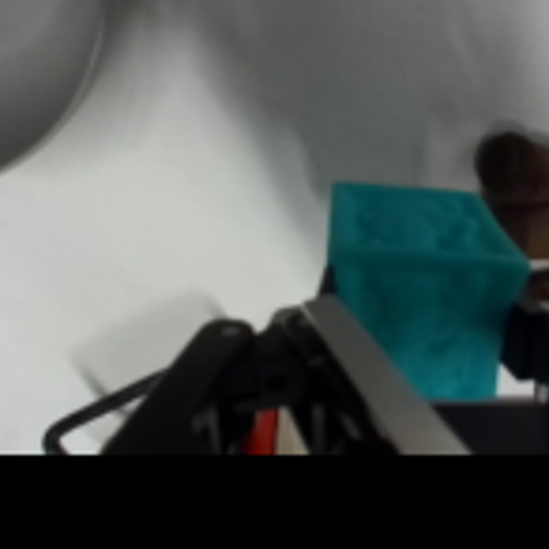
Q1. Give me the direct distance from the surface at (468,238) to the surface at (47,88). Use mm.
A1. From the surface at (468,238) to the surface at (47,88) it is 177 millimetres.

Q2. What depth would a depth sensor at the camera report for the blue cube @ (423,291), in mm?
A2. The depth of the blue cube @ (423,291) is 126 millimetres.

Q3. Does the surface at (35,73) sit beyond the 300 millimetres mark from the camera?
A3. nope

